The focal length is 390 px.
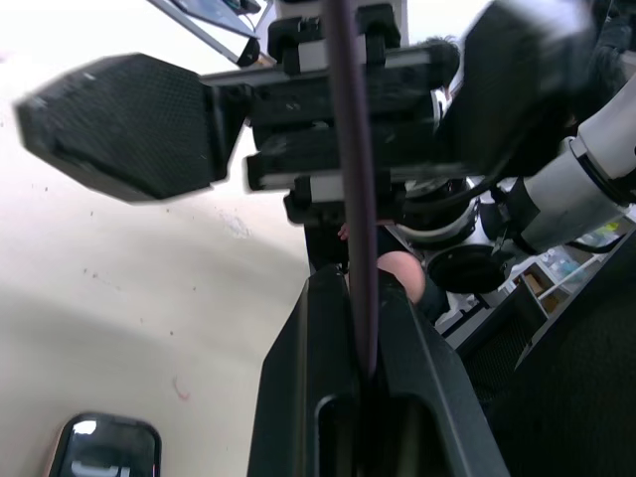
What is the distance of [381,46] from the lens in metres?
0.101

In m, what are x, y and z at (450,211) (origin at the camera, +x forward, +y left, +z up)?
(0.281, -0.098, 0.018)

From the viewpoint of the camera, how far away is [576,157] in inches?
9.82

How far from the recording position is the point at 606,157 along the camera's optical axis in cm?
23.6

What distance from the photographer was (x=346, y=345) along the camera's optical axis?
6.2 centimetres

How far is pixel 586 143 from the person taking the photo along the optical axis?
24.6cm

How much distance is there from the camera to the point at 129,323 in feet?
0.599

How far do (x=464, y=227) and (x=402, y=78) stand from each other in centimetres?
22.0

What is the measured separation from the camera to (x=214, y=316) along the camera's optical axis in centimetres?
22.0

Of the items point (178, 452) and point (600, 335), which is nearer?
point (178, 452)

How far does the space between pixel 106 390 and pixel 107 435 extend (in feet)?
0.062

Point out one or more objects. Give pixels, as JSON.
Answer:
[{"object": "strap", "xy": [350, 149]}]

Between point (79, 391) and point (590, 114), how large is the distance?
331 millimetres

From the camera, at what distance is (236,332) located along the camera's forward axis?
222 millimetres

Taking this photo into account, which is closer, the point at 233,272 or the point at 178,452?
the point at 178,452

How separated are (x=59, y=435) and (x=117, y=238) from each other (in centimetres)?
10.6

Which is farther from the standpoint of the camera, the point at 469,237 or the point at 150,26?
the point at 150,26

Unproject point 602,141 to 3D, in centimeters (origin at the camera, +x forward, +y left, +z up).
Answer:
(23.7, -17.8, 5.9)
